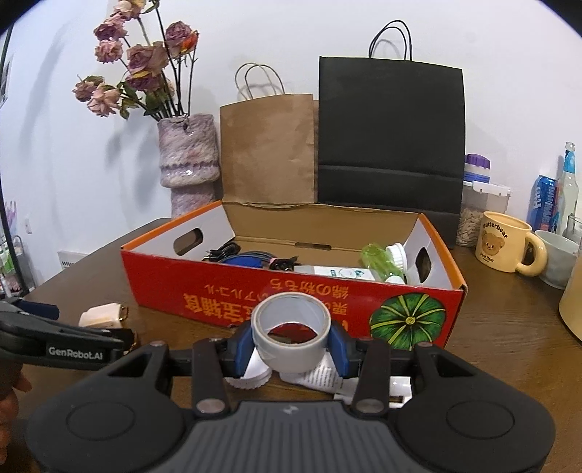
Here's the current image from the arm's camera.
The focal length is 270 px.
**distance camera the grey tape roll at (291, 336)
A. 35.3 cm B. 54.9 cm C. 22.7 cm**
C

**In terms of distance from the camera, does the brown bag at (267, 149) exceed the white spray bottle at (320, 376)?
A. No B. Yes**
B

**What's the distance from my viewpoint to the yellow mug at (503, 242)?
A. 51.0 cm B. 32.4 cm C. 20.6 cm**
B

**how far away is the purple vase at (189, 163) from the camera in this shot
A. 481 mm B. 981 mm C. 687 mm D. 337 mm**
A

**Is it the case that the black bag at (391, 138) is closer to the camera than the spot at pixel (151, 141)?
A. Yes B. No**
A

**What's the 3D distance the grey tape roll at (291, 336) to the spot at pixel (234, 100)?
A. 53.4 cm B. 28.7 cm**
A

